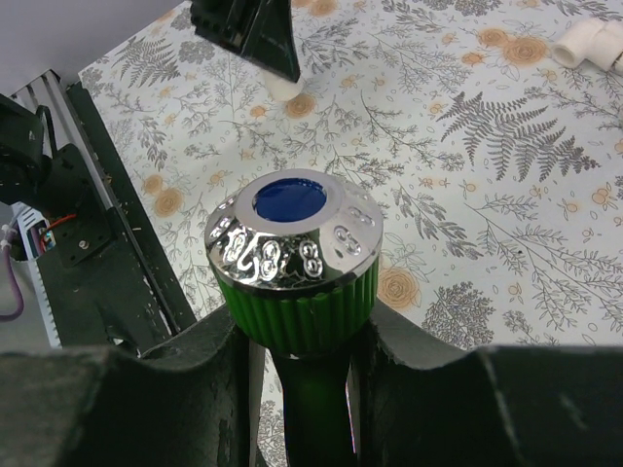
Prompt: Between point (586, 190) and point (239, 114), how much farther out is the latter (inches)? Number only.
Response: 5.9

Prompt: Is it the case that point (404, 325) lies farther from the camera than point (32, 181)? Write 1 for yes and 0 for no.
Response: 0

Prompt: Point (336, 274) is how far from the camera (inches)? Number only.
Response: 2.9

Prompt: In this picture, how far from the camera is point (93, 219) (inches)? Number only.
Response: 18.5

Prompt: Any idea how far point (336, 274) is from point (239, 114) (inches)? Number only.
Response: 18.3

Prompt: What distance is point (467, 174) from the camera at (inches)? Number only.
Response: 15.0

